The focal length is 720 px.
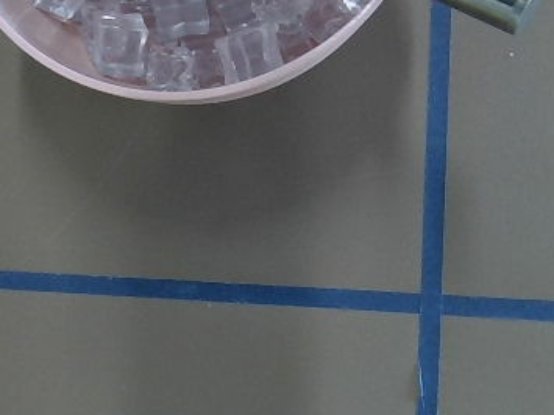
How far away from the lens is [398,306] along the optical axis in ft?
1.177

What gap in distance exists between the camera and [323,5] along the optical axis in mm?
317

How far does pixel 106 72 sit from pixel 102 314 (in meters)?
0.125

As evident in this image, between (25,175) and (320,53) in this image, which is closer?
(320,53)

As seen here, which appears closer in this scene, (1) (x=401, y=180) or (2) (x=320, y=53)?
(2) (x=320, y=53)

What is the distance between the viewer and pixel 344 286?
0.361 m

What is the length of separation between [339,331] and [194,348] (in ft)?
0.242

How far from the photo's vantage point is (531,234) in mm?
357

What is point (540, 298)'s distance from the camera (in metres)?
0.354

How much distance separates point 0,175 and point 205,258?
0.394ft

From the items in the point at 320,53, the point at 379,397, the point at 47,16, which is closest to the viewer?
the point at 320,53

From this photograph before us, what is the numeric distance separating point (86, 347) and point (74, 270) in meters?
0.040

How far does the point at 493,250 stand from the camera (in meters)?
0.358

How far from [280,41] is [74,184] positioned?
138 mm

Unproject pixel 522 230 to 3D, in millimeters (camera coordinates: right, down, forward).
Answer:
(119, 11, 357)

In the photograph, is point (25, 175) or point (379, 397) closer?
point (379, 397)

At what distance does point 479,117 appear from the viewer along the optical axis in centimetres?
36.3

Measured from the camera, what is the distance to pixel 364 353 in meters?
0.358

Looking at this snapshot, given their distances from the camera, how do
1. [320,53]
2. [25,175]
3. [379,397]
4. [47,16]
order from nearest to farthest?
[320,53], [47,16], [379,397], [25,175]

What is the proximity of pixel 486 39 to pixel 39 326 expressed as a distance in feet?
0.889

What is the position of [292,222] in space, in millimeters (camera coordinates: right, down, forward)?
(8, 8, 366)

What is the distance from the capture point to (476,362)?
35.4 centimetres

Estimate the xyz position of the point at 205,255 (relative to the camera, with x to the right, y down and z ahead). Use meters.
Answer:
(-0.037, 0.024, 0.368)
